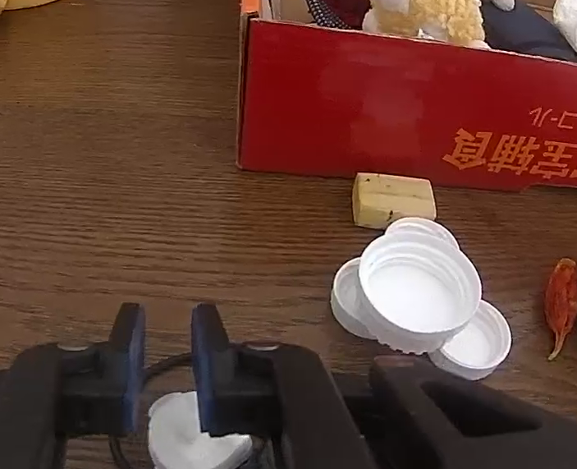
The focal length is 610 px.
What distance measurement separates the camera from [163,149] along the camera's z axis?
259mm

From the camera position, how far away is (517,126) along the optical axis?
0.237 metres

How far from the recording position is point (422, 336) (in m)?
0.179

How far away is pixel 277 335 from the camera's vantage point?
0.663 ft

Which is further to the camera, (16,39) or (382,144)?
(16,39)

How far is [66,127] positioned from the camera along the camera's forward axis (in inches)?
10.34

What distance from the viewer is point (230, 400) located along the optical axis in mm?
98

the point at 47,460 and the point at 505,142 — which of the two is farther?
the point at 505,142

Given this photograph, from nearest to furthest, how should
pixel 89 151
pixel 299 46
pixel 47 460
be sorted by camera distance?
pixel 47 460 < pixel 299 46 < pixel 89 151

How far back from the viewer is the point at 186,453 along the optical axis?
159mm

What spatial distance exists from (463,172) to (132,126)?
0.488 ft

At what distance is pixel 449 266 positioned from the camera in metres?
0.197

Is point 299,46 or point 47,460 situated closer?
point 47,460

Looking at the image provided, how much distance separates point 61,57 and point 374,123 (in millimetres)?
178

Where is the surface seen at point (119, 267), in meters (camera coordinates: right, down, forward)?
(-0.060, 0.012, 0.212)

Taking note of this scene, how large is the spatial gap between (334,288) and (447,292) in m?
0.039

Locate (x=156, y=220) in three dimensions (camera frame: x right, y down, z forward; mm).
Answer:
(-50, -5, 230)

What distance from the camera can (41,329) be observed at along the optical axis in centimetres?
18.9

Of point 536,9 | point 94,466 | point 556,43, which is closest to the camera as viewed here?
point 94,466

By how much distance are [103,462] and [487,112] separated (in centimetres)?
18.6

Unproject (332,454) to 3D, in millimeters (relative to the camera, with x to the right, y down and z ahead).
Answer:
(6, 27, 73)

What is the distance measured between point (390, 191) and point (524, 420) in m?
0.166
